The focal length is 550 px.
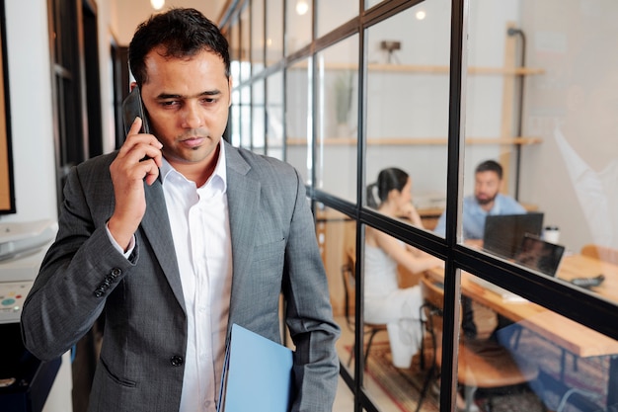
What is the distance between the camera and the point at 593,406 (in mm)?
1111

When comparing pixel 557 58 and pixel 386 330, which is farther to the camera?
pixel 557 58

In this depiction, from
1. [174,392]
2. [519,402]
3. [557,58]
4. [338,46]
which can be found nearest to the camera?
[174,392]

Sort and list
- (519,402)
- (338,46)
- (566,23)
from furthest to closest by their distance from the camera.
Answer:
(566,23)
(338,46)
(519,402)

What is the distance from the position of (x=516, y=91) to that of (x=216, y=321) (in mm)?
4006

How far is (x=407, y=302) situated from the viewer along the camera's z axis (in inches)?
91.6

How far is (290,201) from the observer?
116 cm

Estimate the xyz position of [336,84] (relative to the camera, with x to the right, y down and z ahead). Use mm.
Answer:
(136, -607, 2730)

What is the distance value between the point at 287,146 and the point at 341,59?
3.67ft

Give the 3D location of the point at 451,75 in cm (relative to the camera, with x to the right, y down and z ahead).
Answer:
(33, -30, 126)

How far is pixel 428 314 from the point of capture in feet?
6.70

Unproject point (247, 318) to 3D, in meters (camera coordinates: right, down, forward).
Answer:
(-0.12, 0.22, 1.08)

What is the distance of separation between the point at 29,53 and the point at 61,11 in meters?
1.69

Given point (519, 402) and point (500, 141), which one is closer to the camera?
point (519, 402)

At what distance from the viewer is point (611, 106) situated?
1.46 m

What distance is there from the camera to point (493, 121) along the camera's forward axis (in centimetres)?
448

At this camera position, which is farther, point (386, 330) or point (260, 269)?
point (386, 330)

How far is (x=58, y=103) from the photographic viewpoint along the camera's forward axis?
3.14 m

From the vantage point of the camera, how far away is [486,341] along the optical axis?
5.90ft

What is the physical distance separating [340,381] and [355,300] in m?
0.45

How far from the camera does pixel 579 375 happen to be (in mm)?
1339

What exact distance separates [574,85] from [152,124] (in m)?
2.26

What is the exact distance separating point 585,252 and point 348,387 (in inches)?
40.6
